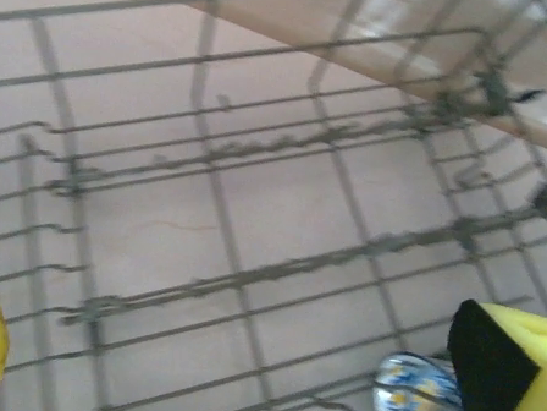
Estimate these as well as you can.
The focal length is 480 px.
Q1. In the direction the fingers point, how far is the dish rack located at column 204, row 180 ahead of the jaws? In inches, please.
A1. ~11.4 inches

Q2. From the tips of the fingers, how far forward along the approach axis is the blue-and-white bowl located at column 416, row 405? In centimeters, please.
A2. ~14.8 centimeters

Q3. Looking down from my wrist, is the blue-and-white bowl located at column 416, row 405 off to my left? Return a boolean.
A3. False

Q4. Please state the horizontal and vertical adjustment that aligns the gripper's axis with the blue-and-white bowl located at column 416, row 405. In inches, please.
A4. 5.1 inches to the right, 9.0 inches down

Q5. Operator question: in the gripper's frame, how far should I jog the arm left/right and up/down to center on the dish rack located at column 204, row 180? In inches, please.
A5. 0.9 inches to the left, 5.2 inches down

